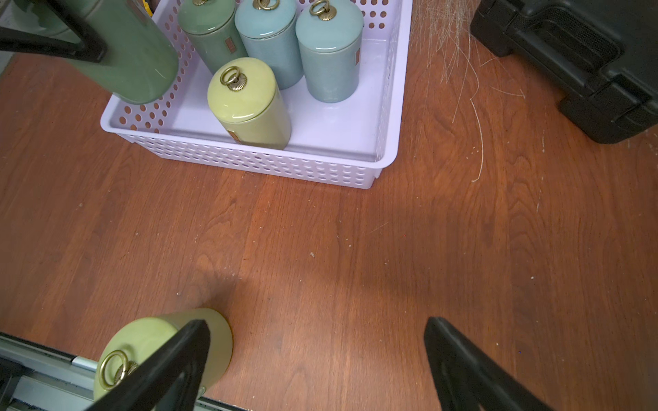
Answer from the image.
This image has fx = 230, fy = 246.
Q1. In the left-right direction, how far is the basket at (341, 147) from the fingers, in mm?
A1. right 29 millimeters

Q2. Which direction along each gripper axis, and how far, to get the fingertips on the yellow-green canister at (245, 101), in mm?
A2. left 78 millimeters, then up 67 millimeters, then forward 197 millimeters

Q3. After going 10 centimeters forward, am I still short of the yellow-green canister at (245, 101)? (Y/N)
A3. Y

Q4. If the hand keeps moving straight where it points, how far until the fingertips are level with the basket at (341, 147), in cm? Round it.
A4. 25 centimeters

